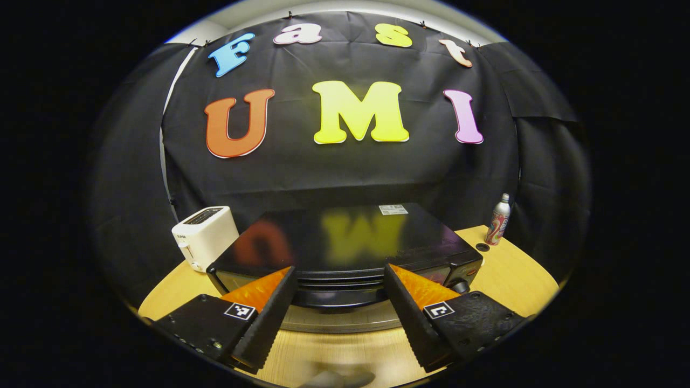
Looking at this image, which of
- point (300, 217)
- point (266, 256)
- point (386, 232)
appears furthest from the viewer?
point (300, 217)

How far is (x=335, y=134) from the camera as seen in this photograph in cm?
49.1

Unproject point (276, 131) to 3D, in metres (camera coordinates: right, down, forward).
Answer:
(-0.213, -0.242, 0.476)

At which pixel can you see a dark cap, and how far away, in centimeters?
(482, 247), 37.6 centimeters

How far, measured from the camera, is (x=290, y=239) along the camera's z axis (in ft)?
0.663

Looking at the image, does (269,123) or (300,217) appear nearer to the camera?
(300,217)

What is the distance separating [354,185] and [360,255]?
1.228 ft

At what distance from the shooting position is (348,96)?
47.1 centimetres

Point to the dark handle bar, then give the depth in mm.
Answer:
[339,299], 124 mm

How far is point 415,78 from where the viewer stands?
464mm

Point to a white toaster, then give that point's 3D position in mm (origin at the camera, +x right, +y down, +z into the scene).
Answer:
(205, 237), at (-328, 104, 301)

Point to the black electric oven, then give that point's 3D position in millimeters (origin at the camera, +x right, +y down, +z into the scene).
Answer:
[345,237], at (2, 53, 203)

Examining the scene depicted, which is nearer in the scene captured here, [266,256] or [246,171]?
[266,256]

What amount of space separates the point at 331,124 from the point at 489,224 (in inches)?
31.38

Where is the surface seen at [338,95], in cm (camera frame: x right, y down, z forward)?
(-1.6, -38.3, 46.9)

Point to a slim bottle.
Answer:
(498, 213)

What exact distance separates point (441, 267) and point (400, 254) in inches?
1.80

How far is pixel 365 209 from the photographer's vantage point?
28.3 centimetres

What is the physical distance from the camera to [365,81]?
0.468m

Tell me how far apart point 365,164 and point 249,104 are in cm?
47.5

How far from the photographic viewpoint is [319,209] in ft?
0.980

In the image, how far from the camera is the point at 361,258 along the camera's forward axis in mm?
160

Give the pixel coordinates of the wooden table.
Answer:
[518,275]
